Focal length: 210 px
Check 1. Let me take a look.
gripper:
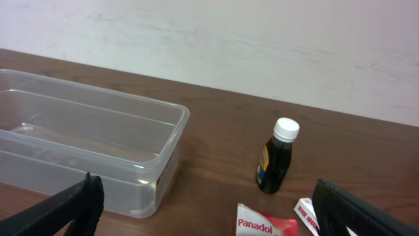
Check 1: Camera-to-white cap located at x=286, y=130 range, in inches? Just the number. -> 11
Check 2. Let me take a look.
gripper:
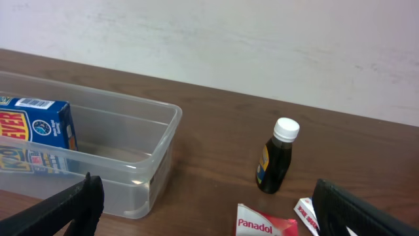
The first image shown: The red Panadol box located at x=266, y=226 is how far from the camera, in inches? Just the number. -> 9
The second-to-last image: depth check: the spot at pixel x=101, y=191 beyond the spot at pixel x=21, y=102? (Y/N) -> N
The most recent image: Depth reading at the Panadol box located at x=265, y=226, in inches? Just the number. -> 9
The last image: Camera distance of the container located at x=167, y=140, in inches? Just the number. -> 10
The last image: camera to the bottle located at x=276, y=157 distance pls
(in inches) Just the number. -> 11
